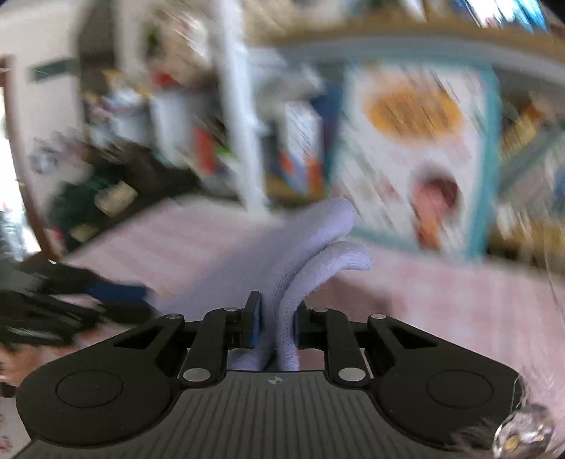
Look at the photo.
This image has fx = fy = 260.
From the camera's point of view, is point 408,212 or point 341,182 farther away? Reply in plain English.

Of point 341,182 and point 408,212, the more distant from the viewpoint is point 341,182.

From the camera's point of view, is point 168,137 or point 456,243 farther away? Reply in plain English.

Of point 456,243 and point 168,137, the more distant from the viewpoint is point 168,137.

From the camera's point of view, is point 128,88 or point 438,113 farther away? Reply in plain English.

Of point 438,113 and point 128,88, the more distant from the viewpoint is point 128,88.

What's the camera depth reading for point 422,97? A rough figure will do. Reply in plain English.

Point 422,97 has a depth from the camera of 29 centimetres.

